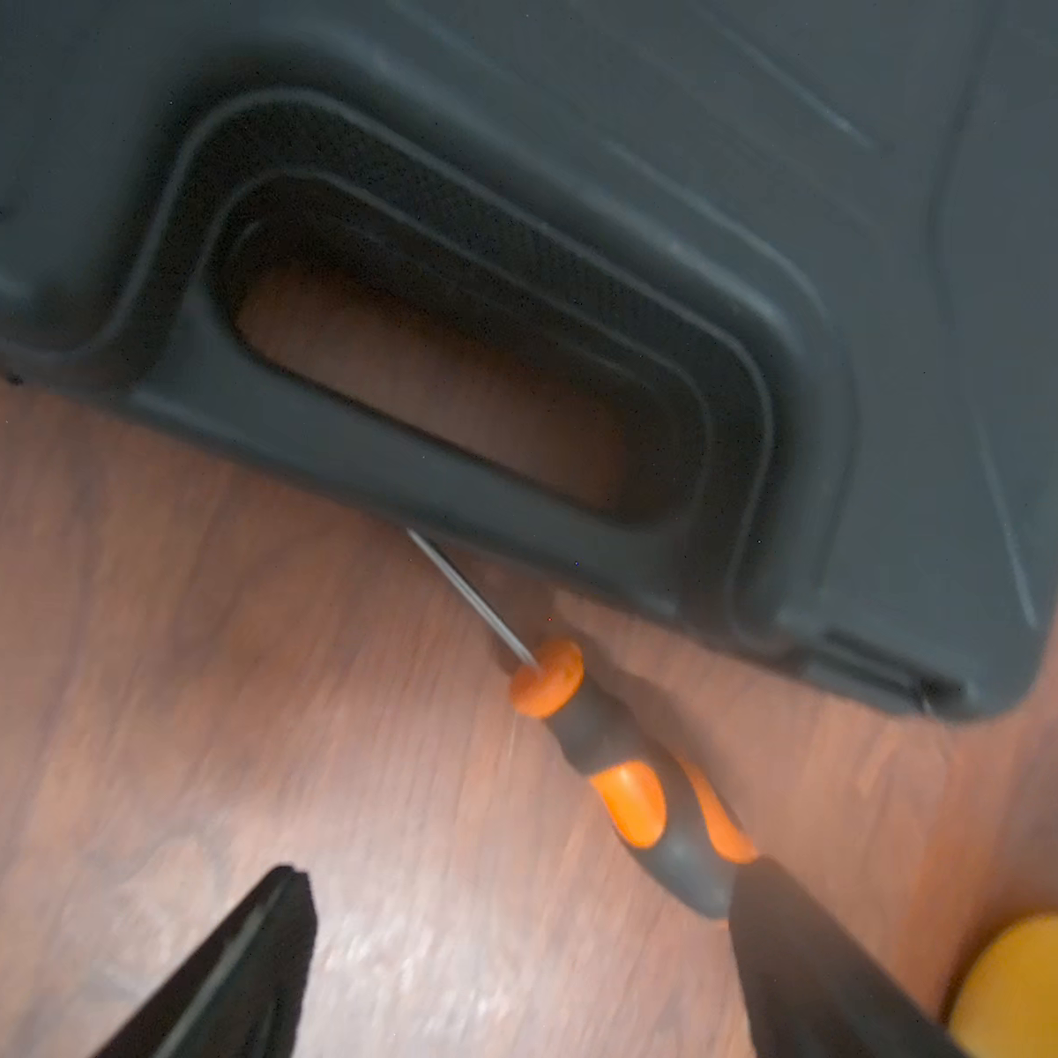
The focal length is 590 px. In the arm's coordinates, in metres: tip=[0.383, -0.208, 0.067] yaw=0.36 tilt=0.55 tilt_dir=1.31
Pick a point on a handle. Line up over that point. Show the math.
Handle: pixel (620, 779)
Where the gripper would land: (457, 760)
Gap right in the image ~ 0.033 m
Gap up in the image ~ -0.002 m
Image right, in the arm's axes = (cos(yaw), sin(yaw)) = (cos(0.36), sin(0.36)) = (0.936, 0.352)
Image up, in the arm's axes = (-sin(yaw), cos(yaw)) = (-0.352, 0.936)
Move = gap right * image right + gap up * image up = 0.033 * (0.936, 0.352) + (-0.002) * (-0.352, 0.936) = (0.032, 0.010) m
Target = tip + move = (0.383, -0.208) + (0.032, 0.010) = (0.415, -0.198) m
Length of the move = sqrt(0.032**2 + 0.010**2) = 0.034 m
Lined up already (within 0.02 m)? 0.034 >= 0.02, so no
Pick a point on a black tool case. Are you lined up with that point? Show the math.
Black tool case: pixel (611, 183)
Where the gripper would land: (457, 760)
Gap right in the image ~ 0.007 m
Gap up in the image ~ 0.097 m
Image right, in the arm's axes = (cos(yaw), sin(yaw)) = (cos(0.36), sin(0.36)) = (0.936, 0.352)
Image up, in the arm's axes = (-sin(yaw), cos(yaw)) = (-0.352, 0.936)
Move = gap right * image right + gap up * image up = 0.007 * (0.936, 0.352) + 0.097 * (-0.352, 0.936) = (-0.028, 0.093) m
Target = tip + move = (0.383, -0.208) + (-0.028, 0.093) = (0.355, -0.115) m
Length of the move = sqrt((-0.028)**2 + 0.093**2) = 0.097 m
Lined up (within 0.02 m)? 0.097 >= 0.02, so no
